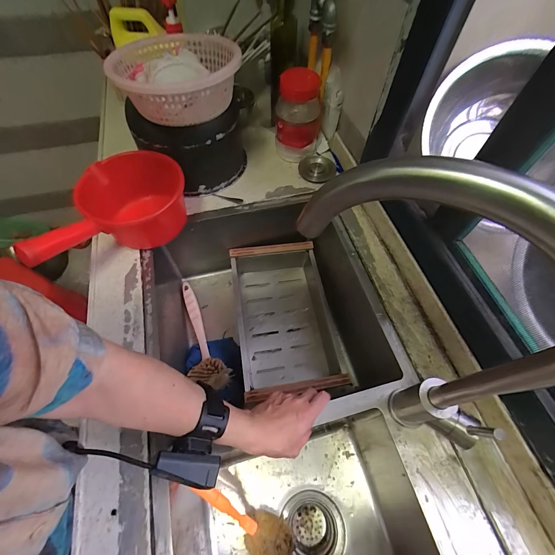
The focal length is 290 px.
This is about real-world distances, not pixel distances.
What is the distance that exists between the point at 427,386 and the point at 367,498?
308mm

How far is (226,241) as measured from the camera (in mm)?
658

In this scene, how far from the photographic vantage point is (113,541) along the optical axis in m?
0.340

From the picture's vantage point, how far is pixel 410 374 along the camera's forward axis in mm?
449

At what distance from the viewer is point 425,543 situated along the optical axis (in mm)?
459

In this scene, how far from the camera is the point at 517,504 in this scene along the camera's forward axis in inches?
14.47

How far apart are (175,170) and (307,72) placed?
31.3cm

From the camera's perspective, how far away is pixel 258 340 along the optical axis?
2.174 ft

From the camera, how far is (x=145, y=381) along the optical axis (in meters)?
0.273

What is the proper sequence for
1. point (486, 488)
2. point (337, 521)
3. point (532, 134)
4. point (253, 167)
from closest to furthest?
point (532, 134)
point (486, 488)
point (337, 521)
point (253, 167)

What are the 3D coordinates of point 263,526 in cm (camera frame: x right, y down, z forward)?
(-2.3, 39.5, 46.0)

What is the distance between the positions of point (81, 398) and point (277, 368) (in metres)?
0.428

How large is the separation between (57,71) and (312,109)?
0.846m

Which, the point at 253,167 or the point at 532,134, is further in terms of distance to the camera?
the point at 253,167

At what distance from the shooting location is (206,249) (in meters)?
0.666

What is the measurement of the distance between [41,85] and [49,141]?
0.211 meters

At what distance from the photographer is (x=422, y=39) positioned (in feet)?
1.232

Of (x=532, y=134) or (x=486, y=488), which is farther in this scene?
(x=486, y=488)

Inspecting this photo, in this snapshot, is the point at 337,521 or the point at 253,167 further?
the point at 253,167

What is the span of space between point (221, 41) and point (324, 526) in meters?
0.877

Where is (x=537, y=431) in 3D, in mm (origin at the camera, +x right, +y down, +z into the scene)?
(300, 178, 335)

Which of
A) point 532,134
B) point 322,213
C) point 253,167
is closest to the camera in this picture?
point 322,213

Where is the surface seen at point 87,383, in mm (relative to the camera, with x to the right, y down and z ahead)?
(-155, 86, 237)
